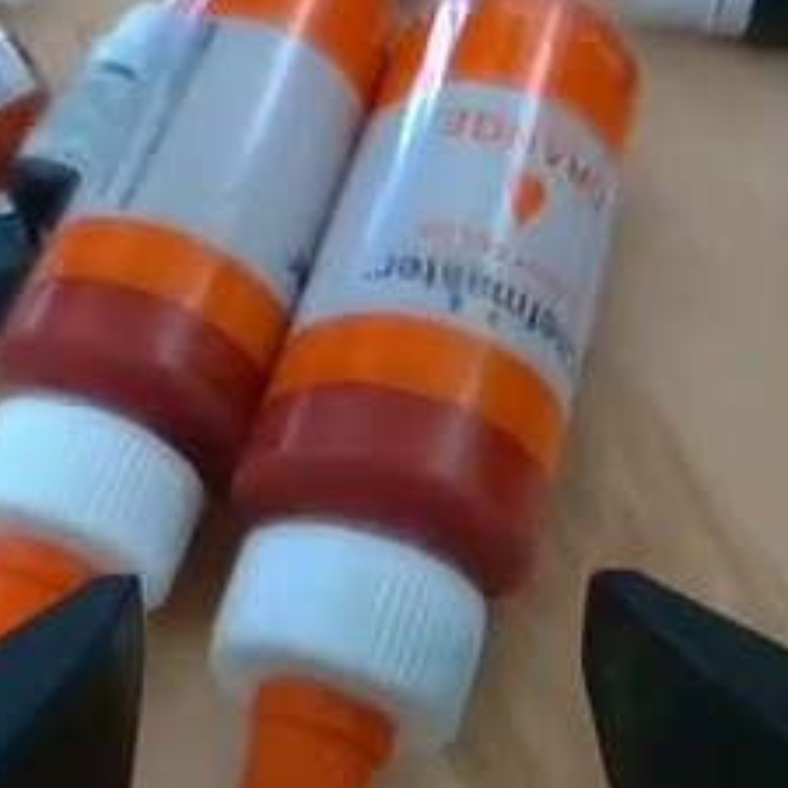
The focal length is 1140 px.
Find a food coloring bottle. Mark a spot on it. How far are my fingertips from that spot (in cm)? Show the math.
Where the fingertips would meet: at (372, 631), depth: about 11.0 cm
Food coloring bottle: at (404, 453), depth: about 11.4 cm
Forward = object depth - fingertip depth = 11.4 - 11.0 = 0.4 cm
Right of the fingertips: about 0.4 cm
Down from the fingertips: about -1.7 cm
Total distance = sqrt(forward^2 + right^2 + down^2) = sqrt(0.4^2 + 0.4^2 + (-1.7)^2) = 1.8 cm
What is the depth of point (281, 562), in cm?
11.5
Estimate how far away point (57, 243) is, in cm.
13.7
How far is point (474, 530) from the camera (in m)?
0.12
